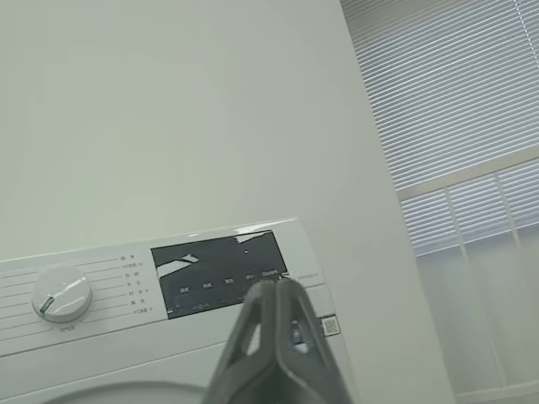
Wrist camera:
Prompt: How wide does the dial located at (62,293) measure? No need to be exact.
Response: 6 cm

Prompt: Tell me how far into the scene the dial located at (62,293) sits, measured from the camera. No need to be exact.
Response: 44 cm

